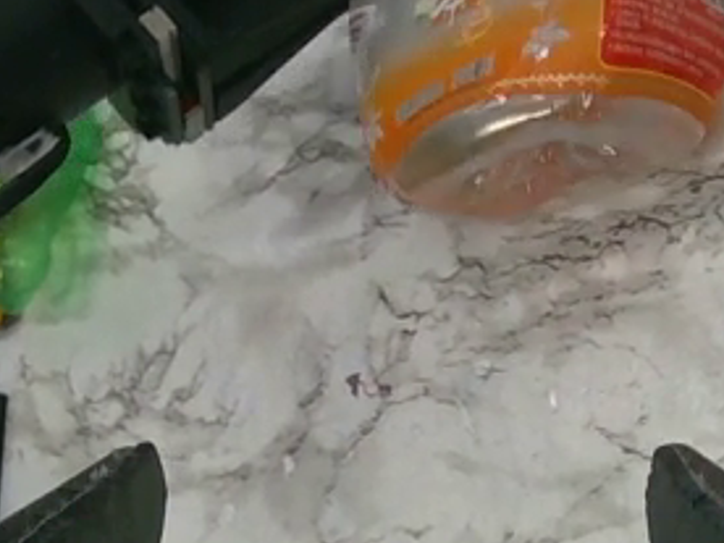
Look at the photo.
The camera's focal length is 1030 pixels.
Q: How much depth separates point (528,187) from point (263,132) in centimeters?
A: Around 14.2 cm
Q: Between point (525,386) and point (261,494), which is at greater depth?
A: Point (261,494)
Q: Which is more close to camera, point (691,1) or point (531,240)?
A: Point (691,1)
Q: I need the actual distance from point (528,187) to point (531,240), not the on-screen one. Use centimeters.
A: Around 2.6 cm
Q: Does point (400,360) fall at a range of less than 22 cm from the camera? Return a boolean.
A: False
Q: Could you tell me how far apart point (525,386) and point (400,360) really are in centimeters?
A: Around 5.9 cm
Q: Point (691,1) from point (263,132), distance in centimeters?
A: Around 23.4 cm
